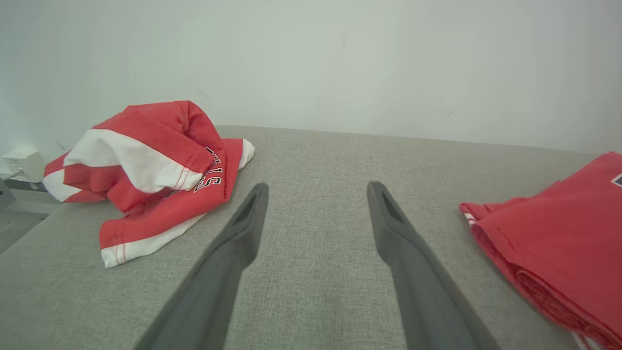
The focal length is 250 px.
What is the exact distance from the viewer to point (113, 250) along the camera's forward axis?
0.633 ft

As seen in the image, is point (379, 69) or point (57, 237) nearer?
point (57, 237)

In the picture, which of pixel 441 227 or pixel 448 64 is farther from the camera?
pixel 448 64

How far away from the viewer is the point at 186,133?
0.26m

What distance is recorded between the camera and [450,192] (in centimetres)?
27.5

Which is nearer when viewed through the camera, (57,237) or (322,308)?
(322,308)

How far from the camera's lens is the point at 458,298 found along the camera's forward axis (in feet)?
0.20

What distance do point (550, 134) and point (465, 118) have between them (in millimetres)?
217

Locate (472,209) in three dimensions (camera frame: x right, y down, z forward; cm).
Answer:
(16.2, 3.4, 23.8)

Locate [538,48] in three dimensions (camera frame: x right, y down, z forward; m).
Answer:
(0.467, -0.260, 0.476)

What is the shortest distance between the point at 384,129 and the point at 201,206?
1.559 ft

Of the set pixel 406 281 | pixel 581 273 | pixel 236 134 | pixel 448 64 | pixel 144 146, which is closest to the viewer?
pixel 406 281

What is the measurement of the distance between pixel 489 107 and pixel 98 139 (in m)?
0.69

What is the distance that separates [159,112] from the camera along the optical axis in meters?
0.24

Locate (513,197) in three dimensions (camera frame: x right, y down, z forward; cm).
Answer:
(22.7, 2.6, 26.3)

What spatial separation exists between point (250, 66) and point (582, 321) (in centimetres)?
61.0

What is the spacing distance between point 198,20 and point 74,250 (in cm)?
48.7

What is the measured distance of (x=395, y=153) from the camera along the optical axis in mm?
363

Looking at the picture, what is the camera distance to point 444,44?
1.611ft

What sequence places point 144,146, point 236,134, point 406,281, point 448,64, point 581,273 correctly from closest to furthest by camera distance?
point 406,281, point 581,273, point 144,146, point 236,134, point 448,64

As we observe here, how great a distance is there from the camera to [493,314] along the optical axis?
0.17 meters

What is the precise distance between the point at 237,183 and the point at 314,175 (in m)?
0.09

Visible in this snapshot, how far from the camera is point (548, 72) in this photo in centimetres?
49.3
